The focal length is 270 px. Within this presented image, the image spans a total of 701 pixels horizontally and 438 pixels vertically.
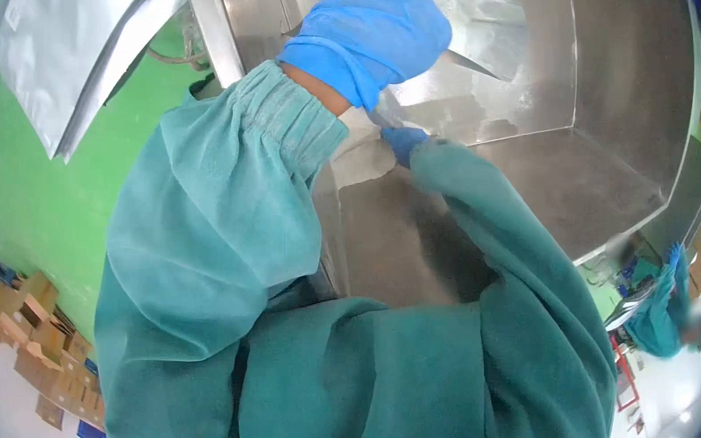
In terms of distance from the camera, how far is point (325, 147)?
120 millimetres

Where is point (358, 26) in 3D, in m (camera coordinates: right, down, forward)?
(0.004, -0.081, 0.095)

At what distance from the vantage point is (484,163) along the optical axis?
328 mm

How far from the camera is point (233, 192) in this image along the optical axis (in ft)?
0.352

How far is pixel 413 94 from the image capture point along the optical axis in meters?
0.545

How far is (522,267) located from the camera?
22.8cm

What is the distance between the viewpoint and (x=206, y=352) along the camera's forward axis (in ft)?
0.519

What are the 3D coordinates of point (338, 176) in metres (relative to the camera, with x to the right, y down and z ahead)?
(-0.025, -0.091, 0.587)

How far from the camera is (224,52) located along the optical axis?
0.126 meters

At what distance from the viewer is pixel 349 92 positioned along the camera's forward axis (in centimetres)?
10.6

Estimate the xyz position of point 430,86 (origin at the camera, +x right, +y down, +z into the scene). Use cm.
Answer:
(18.2, -29.4, 53.9)

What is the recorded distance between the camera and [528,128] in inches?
23.68
